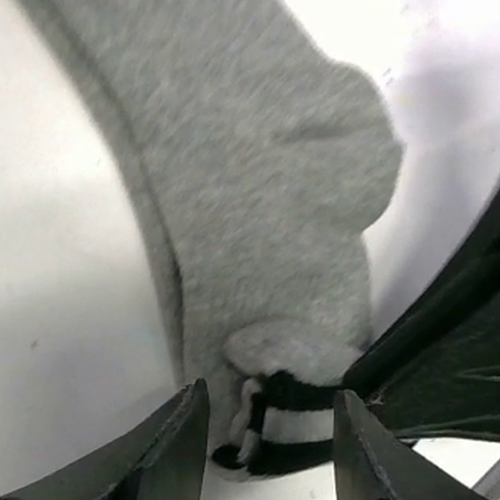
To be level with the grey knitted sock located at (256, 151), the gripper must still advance 8.8 cm.
